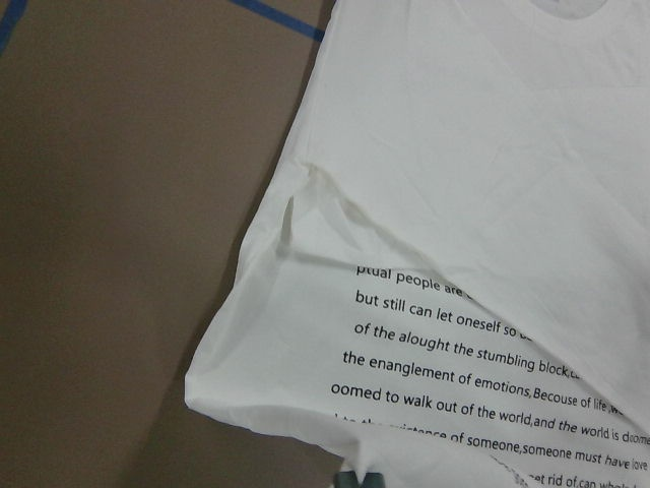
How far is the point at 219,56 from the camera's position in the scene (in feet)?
1.14

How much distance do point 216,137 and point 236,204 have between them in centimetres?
5.0

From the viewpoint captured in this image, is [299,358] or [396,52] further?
[396,52]

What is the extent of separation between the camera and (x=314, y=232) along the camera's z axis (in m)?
0.35

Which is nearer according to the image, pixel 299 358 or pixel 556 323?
pixel 299 358

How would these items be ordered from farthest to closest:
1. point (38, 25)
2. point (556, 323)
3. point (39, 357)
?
point (556, 323)
point (38, 25)
point (39, 357)

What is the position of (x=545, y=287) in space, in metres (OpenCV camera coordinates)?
(0.193, 0.035, 0.413)

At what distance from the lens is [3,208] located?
0.957 feet

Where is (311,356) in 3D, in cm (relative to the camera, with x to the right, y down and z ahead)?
(-1.0, 7.8, 33.5)

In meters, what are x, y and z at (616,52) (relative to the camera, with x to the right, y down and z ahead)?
(0.297, -0.198, 0.478)

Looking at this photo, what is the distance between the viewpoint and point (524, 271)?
1.338 ft

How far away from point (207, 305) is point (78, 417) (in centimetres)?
10.3

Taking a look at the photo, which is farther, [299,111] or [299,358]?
[299,111]

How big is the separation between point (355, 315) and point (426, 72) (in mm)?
214

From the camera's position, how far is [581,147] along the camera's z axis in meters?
0.45

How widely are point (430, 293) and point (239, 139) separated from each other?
18.7cm

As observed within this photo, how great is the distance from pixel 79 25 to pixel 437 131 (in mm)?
277

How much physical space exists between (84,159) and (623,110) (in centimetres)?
49.0

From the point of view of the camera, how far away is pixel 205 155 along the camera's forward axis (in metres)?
0.34

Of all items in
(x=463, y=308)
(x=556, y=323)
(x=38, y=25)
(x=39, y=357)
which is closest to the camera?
(x=39, y=357)

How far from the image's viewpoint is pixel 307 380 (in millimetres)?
333

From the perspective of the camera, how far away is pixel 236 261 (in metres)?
0.33

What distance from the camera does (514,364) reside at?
0.39 m
